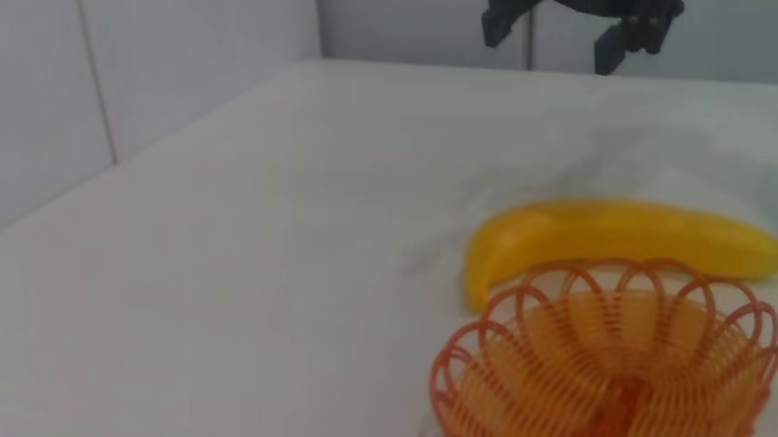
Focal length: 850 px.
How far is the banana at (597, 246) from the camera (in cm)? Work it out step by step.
Real span ≈ 16.6 cm
Endpoints: (466, 261), (757, 228)
Span in pixels = sqrt((757 - 466)^2 + (261 - 228)^2) = 293 px
Depth = focal length * real span / span in pixels = 850 * 16.6 / 293 = 48.2 cm
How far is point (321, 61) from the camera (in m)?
0.945
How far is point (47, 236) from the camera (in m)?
0.569
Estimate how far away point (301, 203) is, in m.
0.604
